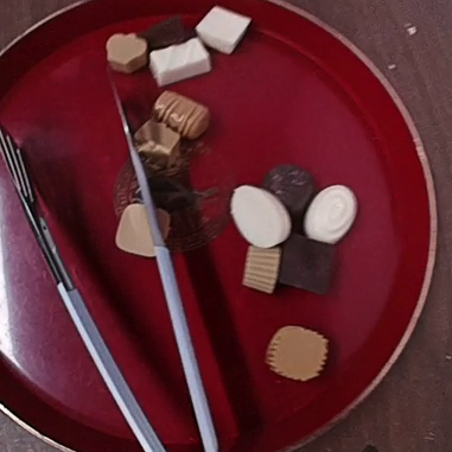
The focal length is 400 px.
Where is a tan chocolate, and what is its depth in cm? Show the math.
Position in the image: (178, 112)
Endpoints: (155, 101), (206, 127)
Size in pixels = sqrt((206 - 155)^2 + (127 - 101)^2) = 57 px
Real size: about 3.3 cm
Depth = focal length * real size / size in pixels = 400 * 3.3 / 57 = 23.2 cm
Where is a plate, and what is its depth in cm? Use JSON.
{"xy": [297, 97], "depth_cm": 23.8}
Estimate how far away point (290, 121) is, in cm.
23.5
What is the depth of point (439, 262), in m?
0.22
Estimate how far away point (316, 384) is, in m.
0.21
